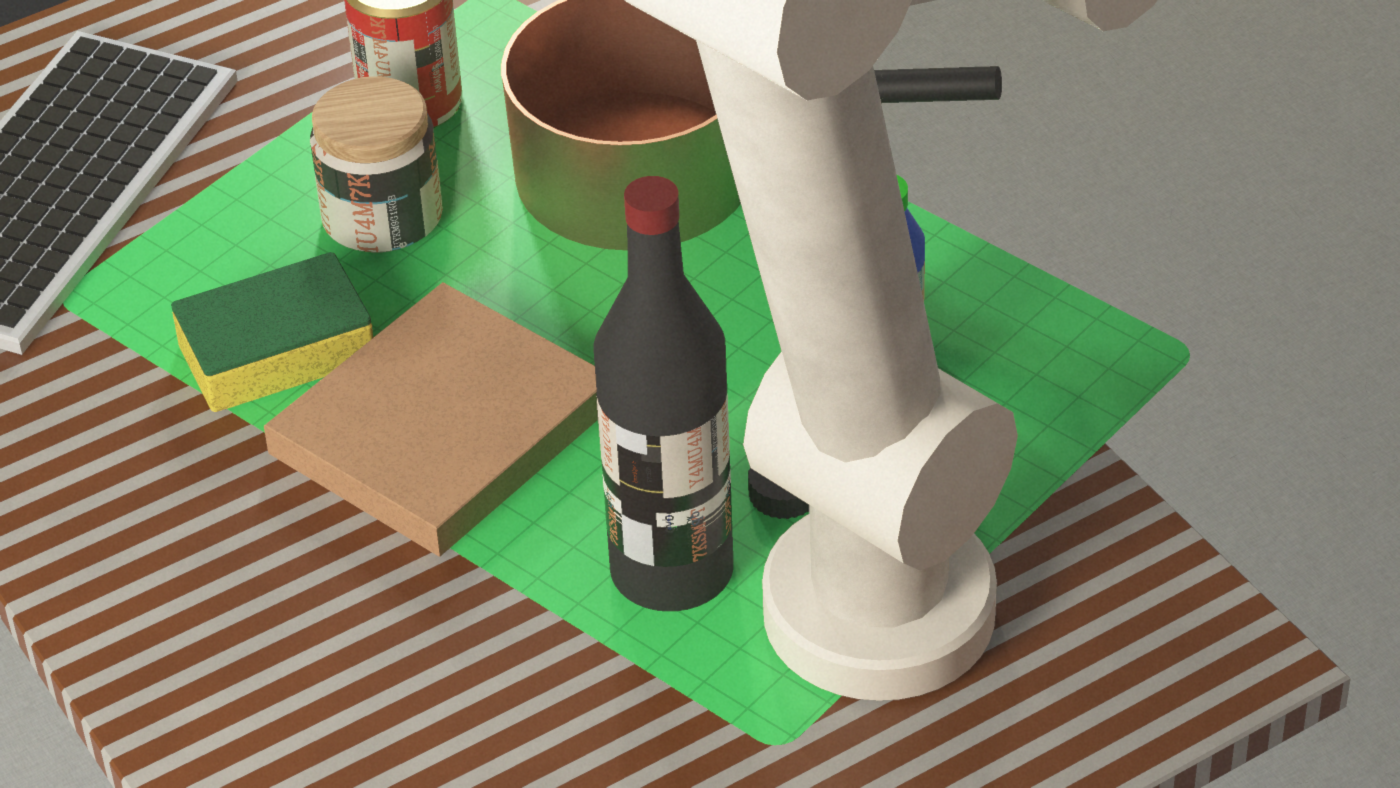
width of the bottle located at (663,419)? (in meters) Answer: 0.07 m
Tell me the actual length of the sponge located at (271,330). (in meters) Answer: 0.12 m
